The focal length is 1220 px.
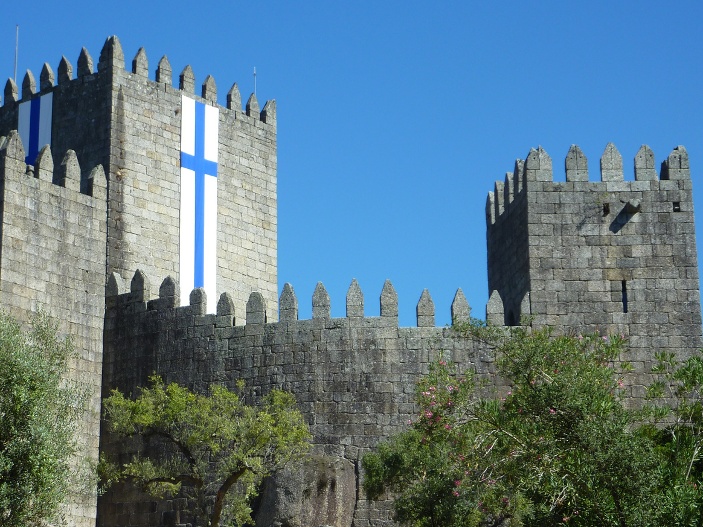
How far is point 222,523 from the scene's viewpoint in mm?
22083

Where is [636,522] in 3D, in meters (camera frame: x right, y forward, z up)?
(3.27, 14.10, -2.97)

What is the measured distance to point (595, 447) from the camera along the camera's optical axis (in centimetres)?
1472

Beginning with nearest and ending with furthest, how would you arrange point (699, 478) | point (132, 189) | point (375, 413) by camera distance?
1. point (699, 478)
2. point (375, 413)
3. point (132, 189)

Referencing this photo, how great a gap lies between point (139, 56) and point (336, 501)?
12242mm

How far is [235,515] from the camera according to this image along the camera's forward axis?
69.3 feet

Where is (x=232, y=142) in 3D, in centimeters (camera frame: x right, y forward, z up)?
(-293, 2996, 297)

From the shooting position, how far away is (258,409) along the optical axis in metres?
23.0

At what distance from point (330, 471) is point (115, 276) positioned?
22.2 feet

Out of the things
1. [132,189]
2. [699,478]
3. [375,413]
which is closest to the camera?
[699,478]

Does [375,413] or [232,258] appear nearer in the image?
[375,413]

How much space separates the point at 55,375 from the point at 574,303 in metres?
9.48

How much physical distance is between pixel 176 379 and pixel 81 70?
8477mm

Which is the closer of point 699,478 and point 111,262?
point 699,478

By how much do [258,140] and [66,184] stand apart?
718 cm

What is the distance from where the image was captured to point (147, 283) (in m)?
25.2

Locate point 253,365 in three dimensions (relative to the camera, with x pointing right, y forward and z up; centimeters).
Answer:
(-190, 2360, -197)

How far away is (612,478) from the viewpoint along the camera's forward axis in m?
14.4

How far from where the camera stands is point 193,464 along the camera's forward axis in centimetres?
2059

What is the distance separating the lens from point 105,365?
2511 cm

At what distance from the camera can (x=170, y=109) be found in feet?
94.7

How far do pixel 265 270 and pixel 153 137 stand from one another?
439 cm
